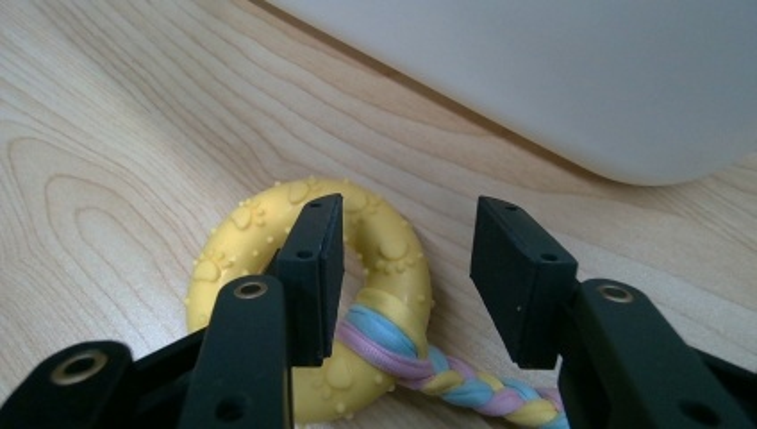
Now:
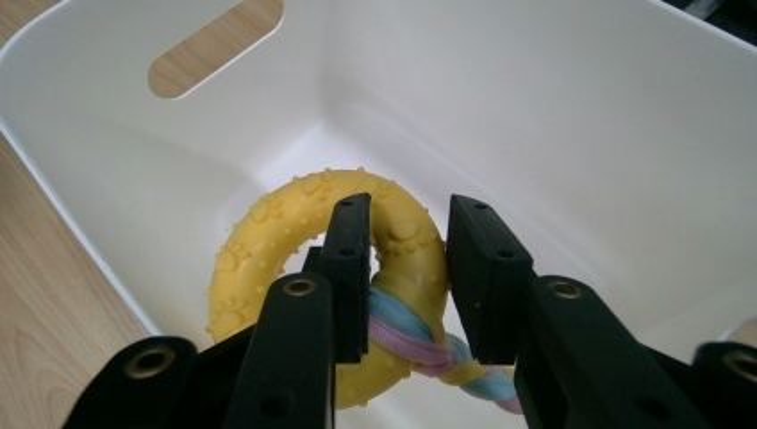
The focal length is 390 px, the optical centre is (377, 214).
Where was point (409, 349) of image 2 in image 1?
moved
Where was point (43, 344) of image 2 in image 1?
[0, 95]
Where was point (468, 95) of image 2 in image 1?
out of view
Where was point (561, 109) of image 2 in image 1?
out of view
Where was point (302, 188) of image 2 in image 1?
moved
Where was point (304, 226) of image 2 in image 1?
moved
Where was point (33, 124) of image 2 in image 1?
out of view
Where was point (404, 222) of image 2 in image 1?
moved
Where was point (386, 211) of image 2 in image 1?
moved
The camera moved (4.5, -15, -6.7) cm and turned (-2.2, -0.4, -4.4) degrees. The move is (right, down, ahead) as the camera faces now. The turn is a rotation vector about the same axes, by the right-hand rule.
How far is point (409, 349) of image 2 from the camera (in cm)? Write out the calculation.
Match in image 1: it moved, so can't triangulate
Estimated depth: about 8.8 cm
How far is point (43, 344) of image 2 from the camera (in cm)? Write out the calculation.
Match in image 1: (0, 95)
Lens distortion: small
With the camera's turn undone = (0, 95) rotated by (2.2, 0.4, 4.4) degrees = (11, 50)
Disparity in y = 50 - 344 = -294 px
Pixels from centre = 50 - 214 = -164 px
Depth = (focal length * move down - pixels from centre * move ahead) / disparity = (390 * (-15) - (-164) * (-6.7)) / (-294) = (-5850 - 1098.8) / (-294) = -6948.8 / (-294) = 23.6 cm
